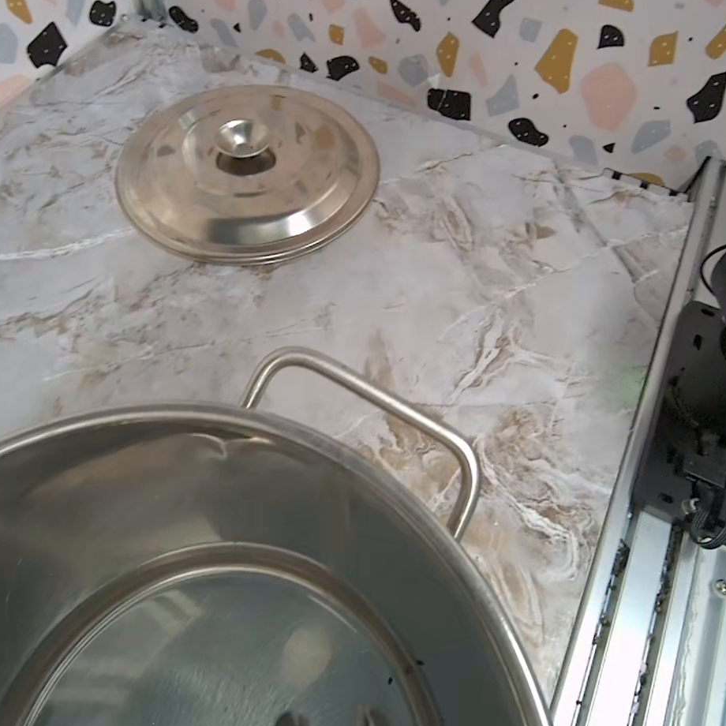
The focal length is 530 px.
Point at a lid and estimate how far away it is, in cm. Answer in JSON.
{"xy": [247, 171], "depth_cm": 51.2}
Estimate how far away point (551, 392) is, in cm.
42.1
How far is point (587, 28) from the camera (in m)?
0.53
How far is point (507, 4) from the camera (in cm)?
54.5
